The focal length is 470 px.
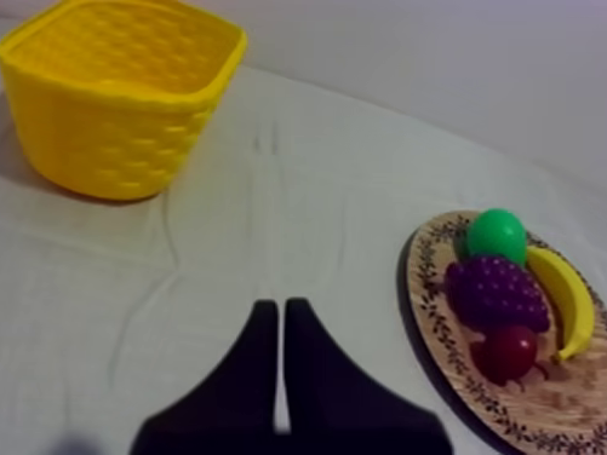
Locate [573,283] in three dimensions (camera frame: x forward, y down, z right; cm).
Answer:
(47.5, 6.4, 31.4)

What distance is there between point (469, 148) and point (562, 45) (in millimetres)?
241

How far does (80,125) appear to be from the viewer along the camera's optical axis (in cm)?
30.3

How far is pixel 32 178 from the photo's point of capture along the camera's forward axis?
1.173 ft

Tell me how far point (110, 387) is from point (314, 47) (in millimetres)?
533

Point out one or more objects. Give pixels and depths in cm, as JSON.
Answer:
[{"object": "wooden board", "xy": [547, 389], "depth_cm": 39.0}]

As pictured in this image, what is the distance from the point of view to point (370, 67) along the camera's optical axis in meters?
0.66

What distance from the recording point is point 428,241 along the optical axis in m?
0.48

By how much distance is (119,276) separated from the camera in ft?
1.07

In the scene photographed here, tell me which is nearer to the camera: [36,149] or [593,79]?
[36,149]

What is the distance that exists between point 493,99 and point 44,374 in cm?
71.0

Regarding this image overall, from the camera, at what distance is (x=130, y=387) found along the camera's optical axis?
0.27 metres

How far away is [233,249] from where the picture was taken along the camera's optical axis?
1.268ft

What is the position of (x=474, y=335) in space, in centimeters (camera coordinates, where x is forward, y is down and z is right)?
(40.3, 9.9, 15.8)

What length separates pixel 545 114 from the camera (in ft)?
2.32

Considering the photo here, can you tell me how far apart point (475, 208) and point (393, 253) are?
0.19 m

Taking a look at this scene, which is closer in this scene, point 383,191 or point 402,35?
point 383,191

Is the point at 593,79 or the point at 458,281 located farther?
the point at 593,79
